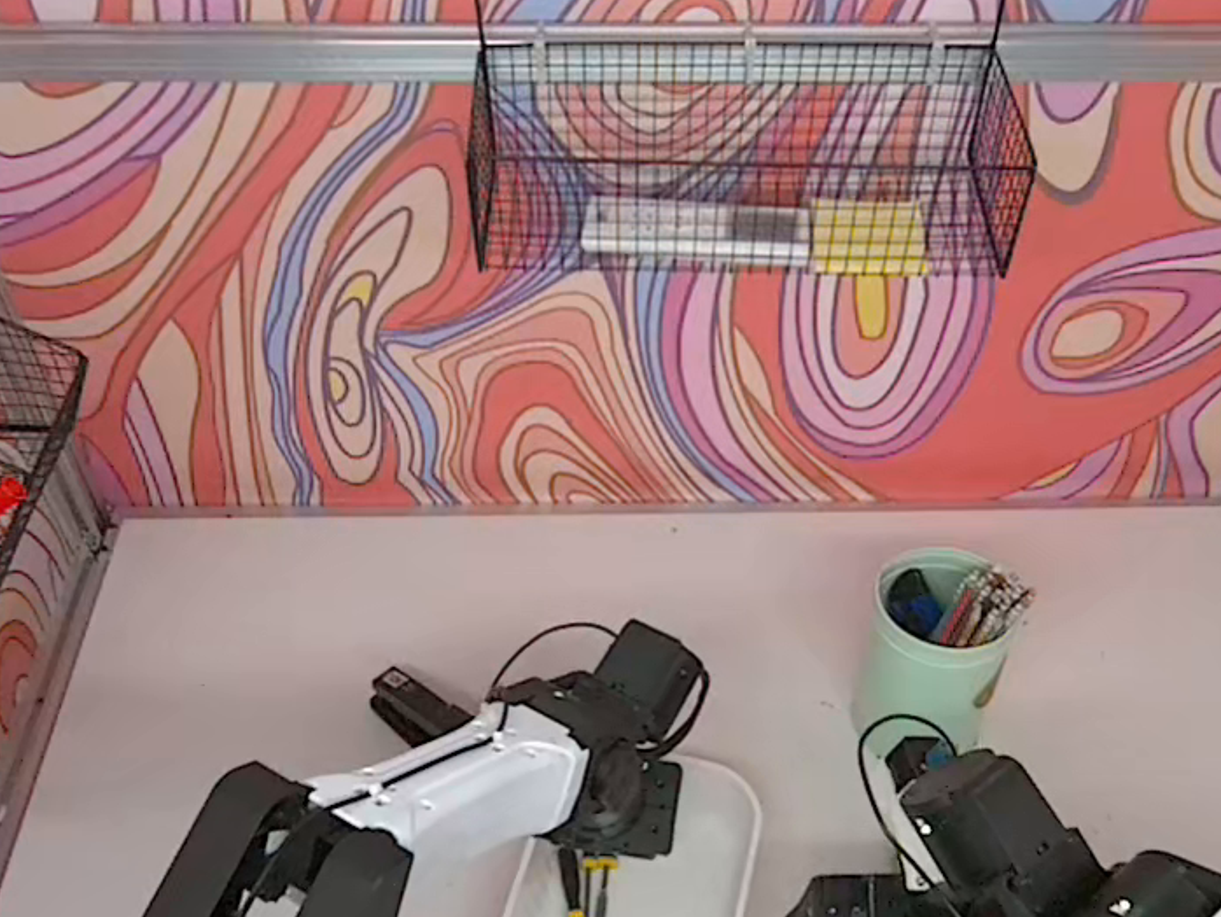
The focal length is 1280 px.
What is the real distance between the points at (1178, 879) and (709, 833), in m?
0.458
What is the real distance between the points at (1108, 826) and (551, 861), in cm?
44.0
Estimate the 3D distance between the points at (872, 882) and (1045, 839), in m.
0.126
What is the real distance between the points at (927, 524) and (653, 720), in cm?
51.2
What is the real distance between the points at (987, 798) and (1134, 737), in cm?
48.8
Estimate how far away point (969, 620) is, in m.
0.926
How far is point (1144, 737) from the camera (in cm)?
106.7
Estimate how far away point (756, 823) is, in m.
0.940
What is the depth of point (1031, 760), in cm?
105.0
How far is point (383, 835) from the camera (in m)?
0.550
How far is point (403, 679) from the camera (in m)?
1.061
